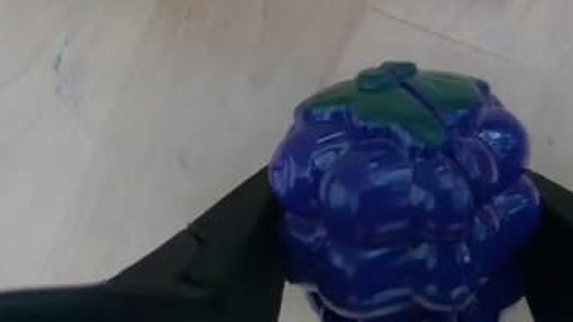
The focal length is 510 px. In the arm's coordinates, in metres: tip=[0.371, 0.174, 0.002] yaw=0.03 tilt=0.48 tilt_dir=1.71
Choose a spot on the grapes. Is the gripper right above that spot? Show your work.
Grapes: at (403, 220)
Where the gripper would land: (409, 194)
Error right in the picture: about -0.002 m
Error up in the picture: about -0.002 m
Picture right, in the arm's axes = (cos(yaw), sin(yaw)) = (cos(0.03), sin(0.03)) = (1.000, 0.030)
Picture up, in the arm's axes = (-sin(yaw), cos(yaw)) = (-0.030, 1.000)
Move = error right * picture right + error up * picture up = -0.002 * (1.000, 0.030) + (-0.002) * (-0.030, 1.000) = (-0.002, -0.002) m
New position = tip + move = (0.371, 0.174) + (-0.002, -0.002) = (0.369, 0.172) m
Distance to move = sqrt((-0.002)^2 + (-0.002)^2) = 0.003 m
Lined up (within 0.02 m)? 0.003 < 0.02, so yes
